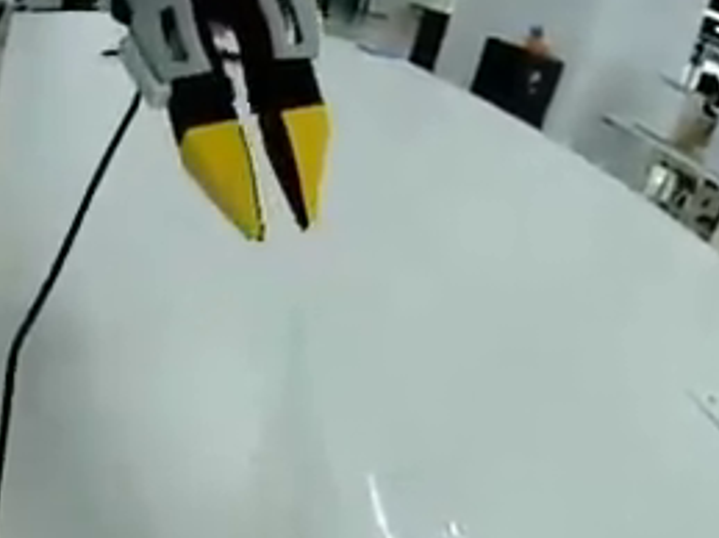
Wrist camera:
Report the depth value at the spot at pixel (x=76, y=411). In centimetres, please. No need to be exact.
Around 29 cm.
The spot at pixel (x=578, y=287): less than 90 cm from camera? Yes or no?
yes
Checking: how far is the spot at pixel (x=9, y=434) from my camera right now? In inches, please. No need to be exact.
Looks like 10 in.
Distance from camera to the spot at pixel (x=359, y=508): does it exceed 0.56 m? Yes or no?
no
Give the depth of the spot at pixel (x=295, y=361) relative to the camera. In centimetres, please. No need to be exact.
Looks like 38 cm.
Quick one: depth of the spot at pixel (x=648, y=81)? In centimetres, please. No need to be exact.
It's 252 cm away.
